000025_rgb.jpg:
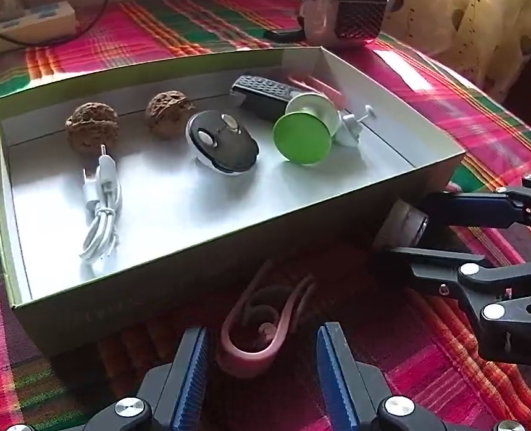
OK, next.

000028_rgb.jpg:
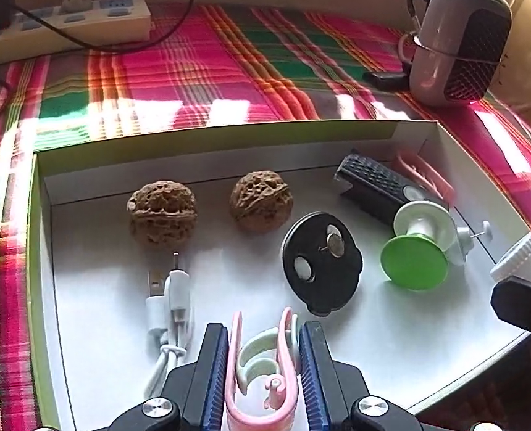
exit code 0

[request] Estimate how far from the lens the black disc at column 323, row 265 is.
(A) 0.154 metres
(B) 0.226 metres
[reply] (A)
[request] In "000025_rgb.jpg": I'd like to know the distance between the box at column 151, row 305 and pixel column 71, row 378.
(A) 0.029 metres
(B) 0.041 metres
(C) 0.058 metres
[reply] (B)
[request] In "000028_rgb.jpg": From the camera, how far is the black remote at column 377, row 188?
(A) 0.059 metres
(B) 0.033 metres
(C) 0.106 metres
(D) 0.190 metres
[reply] (D)
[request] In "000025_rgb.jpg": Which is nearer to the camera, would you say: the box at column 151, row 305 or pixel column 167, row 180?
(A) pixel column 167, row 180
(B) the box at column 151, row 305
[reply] (B)
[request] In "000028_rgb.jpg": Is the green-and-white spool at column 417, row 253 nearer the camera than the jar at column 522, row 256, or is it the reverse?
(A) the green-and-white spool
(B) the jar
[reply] (B)
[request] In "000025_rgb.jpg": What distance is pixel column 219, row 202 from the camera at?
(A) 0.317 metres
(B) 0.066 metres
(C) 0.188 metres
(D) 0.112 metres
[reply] (C)
